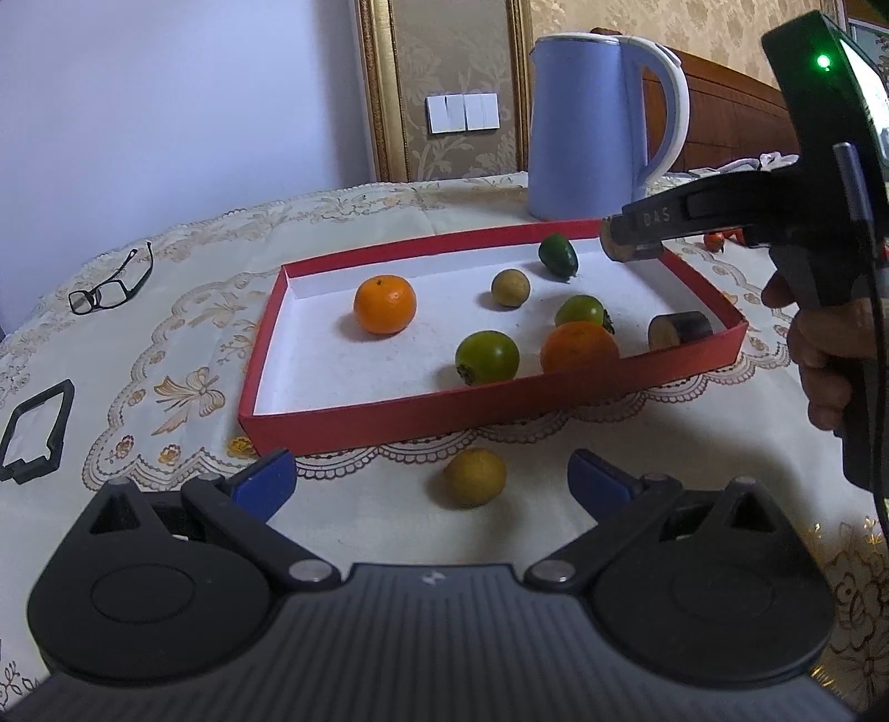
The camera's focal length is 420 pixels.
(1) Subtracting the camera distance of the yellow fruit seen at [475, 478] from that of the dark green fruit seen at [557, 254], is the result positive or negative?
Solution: positive
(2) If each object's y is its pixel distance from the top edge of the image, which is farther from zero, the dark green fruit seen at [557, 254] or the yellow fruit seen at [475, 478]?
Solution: the yellow fruit
